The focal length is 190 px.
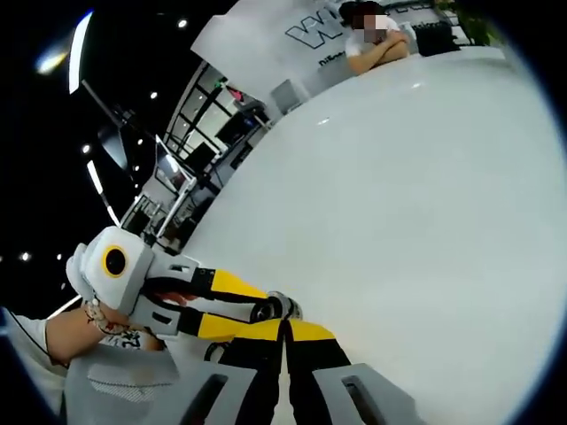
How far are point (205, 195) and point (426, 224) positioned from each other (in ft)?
9.03

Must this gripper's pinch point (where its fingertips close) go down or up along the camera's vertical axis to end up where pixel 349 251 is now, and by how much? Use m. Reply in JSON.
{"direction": "up", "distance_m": 0.042}

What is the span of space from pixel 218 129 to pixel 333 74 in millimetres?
2730

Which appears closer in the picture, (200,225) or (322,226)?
(322,226)

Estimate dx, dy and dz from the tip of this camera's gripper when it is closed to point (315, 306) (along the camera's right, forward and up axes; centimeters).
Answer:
(2.0, 1.0, 0.0)

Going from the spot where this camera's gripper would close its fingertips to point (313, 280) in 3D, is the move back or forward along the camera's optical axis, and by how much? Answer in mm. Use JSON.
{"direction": "forward", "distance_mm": 28}

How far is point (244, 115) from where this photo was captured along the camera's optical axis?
88.62 inches

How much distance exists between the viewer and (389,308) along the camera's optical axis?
9.7cm

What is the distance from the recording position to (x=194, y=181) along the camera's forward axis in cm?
62.7

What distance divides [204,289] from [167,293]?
70 millimetres

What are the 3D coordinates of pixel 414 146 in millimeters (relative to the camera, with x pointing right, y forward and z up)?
(145, 160, 91)

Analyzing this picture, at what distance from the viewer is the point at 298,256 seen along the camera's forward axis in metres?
0.18

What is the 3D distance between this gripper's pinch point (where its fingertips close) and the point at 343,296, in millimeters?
40

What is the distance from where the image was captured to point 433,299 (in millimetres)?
79

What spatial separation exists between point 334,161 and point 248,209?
18.8cm

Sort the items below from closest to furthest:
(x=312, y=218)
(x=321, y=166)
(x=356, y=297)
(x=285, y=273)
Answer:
1. (x=356, y=297)
2. (x=285, y=273)
3. (x=312, y=218)
4. (x=321, y=166)

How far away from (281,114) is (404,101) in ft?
7.84

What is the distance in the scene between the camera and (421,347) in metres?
0.07

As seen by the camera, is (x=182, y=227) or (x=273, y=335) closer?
(x=273, y=335)

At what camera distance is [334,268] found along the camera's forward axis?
0.15 meters

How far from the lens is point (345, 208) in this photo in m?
0.18

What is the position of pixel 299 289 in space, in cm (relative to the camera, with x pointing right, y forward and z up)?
(1.3, 15.6, -5.4)

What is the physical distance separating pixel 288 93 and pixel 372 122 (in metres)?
2.15

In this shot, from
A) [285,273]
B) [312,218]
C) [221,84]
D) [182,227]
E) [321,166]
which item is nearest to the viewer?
[285,273]

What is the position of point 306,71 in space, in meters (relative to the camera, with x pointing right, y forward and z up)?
(0.269, 1.705, 1.932)

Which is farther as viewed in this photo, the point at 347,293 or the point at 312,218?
the point at 312,218

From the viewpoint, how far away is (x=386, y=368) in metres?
0.07
